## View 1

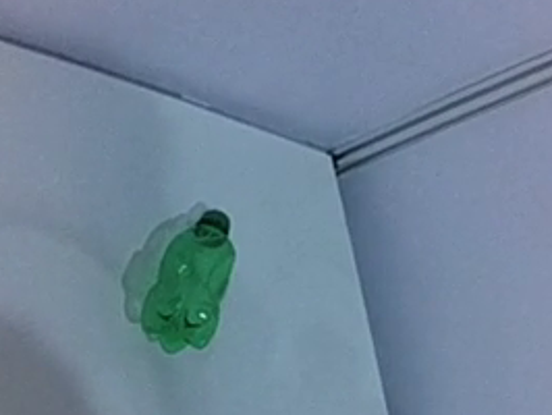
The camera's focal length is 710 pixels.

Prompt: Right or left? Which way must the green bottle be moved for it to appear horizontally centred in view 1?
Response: right

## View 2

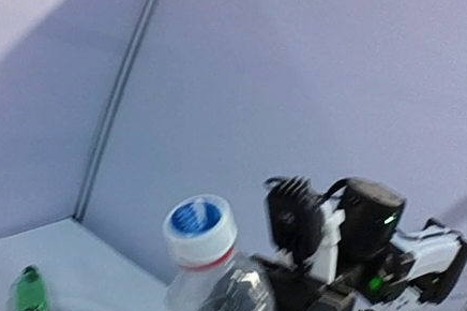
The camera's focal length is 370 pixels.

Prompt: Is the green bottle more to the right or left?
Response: left

